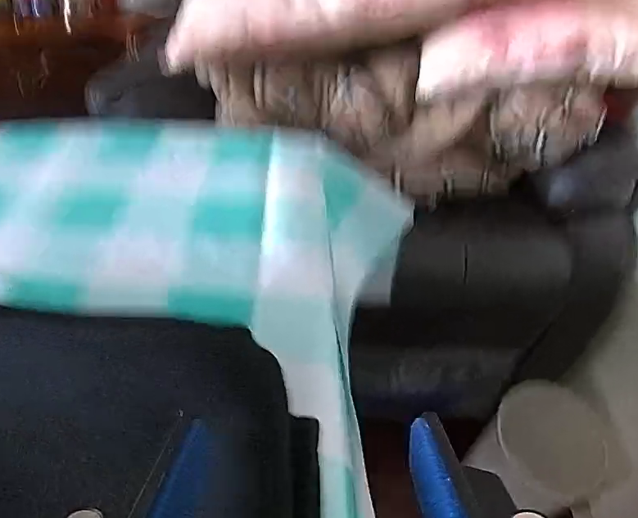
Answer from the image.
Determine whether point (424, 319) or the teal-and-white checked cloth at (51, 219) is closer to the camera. the teal-and-white checked cloth at (51, 219)
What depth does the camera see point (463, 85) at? 657 mm
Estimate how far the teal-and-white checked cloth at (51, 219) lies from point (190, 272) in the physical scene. 135 mm
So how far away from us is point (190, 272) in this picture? 328 mm
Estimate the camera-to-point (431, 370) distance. 836 mm
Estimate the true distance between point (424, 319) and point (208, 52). 487 mm
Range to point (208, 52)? 599 mm
